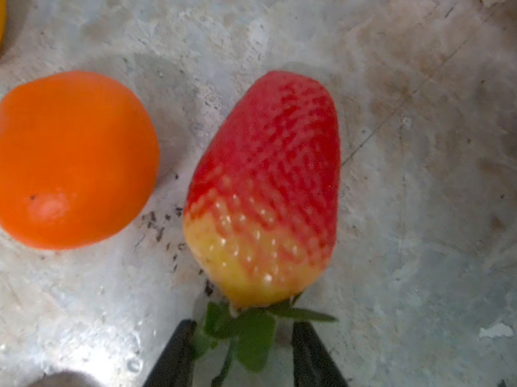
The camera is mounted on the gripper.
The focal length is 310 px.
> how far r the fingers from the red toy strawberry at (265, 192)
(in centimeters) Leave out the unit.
5.0
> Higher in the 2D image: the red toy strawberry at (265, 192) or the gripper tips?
the red toy strawberry at (265, 192)
